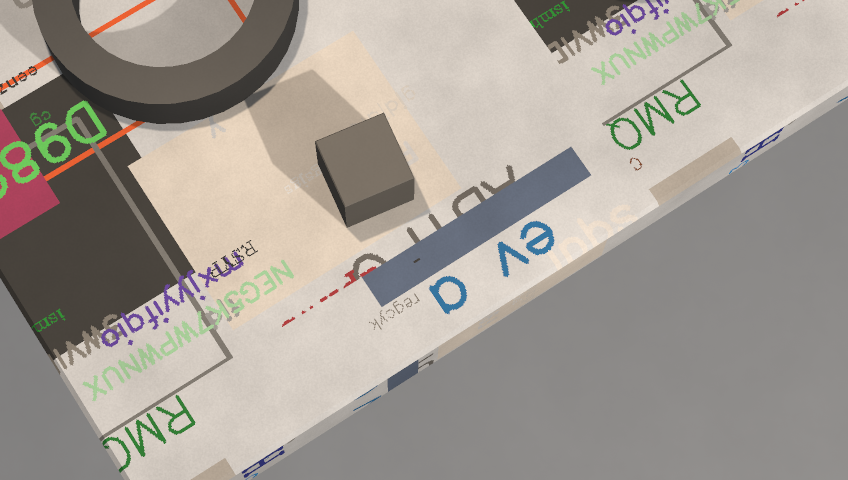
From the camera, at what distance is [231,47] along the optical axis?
0.80 metres

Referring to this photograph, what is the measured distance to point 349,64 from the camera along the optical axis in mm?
827

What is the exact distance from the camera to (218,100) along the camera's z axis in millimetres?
807

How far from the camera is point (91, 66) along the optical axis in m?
0.80

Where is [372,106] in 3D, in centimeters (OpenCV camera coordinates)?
(-2.1, -5.5, 82.2)

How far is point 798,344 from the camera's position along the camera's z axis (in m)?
1.70

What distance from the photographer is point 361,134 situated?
78.7 cm

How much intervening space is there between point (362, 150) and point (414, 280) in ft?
0.19

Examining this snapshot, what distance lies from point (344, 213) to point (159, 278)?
80mm

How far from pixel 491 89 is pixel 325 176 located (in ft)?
0.26

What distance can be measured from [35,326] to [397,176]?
0.514ft

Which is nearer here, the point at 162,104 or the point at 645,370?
the point at 162,104

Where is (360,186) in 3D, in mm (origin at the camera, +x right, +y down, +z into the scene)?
(-25, -21, 782)

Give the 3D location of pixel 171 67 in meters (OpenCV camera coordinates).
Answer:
(-0.101, -0.069, 0.800)

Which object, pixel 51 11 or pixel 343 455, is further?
pixel 343 455

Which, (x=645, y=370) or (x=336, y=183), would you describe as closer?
(x=336, y=183)

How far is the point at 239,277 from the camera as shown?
0.80 meters

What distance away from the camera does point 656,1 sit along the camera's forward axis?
2.743ft

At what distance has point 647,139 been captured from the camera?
81.9 cm

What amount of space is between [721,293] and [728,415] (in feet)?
0.35

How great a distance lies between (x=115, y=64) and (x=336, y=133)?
0.09 meters
